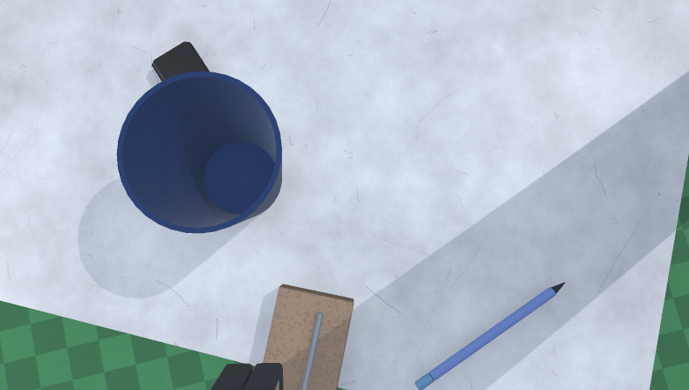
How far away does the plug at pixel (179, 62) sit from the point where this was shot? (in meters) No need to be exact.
0.33 m
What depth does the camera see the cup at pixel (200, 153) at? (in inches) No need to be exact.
13 in
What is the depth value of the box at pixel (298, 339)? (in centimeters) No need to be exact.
31 cm
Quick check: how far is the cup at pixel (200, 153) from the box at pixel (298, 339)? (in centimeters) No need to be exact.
15 cm
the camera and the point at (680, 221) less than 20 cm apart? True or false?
False
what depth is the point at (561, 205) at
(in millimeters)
341 mm
